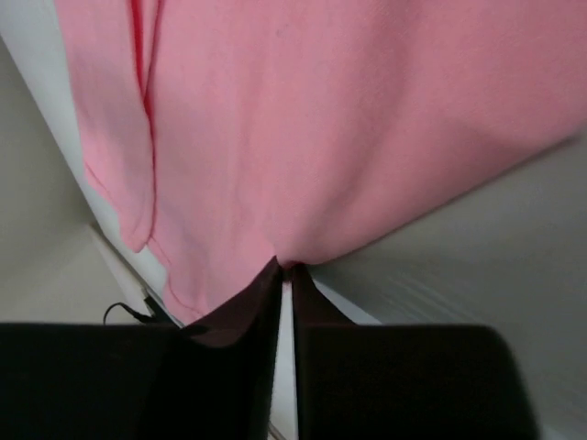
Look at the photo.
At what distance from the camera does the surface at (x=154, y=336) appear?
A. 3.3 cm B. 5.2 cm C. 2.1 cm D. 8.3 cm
A. 3.3 cm
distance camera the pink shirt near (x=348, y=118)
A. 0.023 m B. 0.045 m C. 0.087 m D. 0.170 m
C. 0.087 m
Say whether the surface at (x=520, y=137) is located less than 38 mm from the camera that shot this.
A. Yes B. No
B. No
